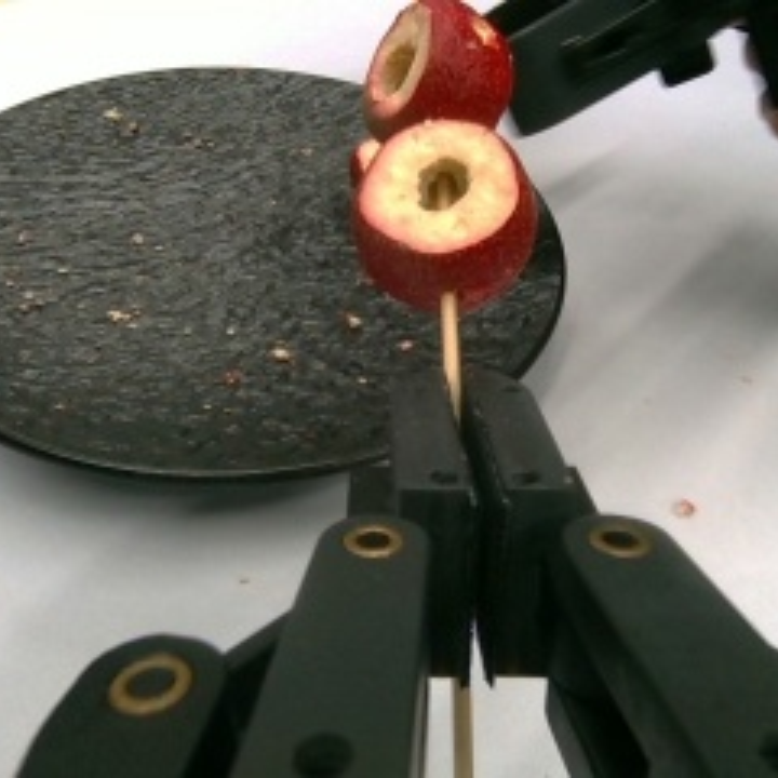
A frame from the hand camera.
Q: To grasp the red cored fruit at pixel 445,209, what opening width is needed, in inches? No need to be exact.
A: 1 inch.
Q: So which is further, the red cored fruit at pixel 445,209 or the round black plate?
a: the round black plate
b: the red cored fruit
A: a
